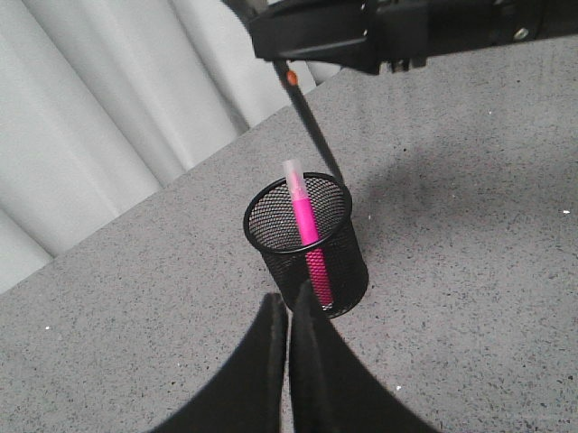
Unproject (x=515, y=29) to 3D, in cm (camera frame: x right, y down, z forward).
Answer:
(10.1, -7.6, 20.0)

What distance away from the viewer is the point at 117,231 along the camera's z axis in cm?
55.8

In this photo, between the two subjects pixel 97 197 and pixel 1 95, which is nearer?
pixel 1 95

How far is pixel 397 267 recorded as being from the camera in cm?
39.8

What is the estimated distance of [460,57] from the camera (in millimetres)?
629

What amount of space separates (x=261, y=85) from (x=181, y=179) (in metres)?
0.173

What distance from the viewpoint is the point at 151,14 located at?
503mm

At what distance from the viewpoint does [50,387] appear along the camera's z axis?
41.2 cm

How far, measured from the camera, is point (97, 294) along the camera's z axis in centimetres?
48.4

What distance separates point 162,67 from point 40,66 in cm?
12.8

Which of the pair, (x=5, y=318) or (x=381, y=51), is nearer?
(x=381, y=51)

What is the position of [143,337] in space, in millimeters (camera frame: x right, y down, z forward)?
(-138, 132, 423)

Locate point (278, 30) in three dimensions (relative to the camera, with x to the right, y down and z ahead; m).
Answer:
(-0.006, -0.085, 0.226)

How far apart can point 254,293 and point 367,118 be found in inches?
11.34

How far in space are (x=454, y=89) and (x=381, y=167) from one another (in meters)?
0.165

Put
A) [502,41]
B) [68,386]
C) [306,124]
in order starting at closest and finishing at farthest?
[502,41] → [306,124] → [68,386]

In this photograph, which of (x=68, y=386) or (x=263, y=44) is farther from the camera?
(x=68, y=386)

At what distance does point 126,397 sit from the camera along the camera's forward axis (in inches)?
15.02

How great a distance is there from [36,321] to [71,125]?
213 millimetres

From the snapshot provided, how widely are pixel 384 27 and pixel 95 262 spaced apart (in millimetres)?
443

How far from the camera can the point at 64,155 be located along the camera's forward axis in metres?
0.495

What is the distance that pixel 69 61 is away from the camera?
48.8 centimetres

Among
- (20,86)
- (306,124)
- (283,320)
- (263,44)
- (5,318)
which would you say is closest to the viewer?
(283,320)
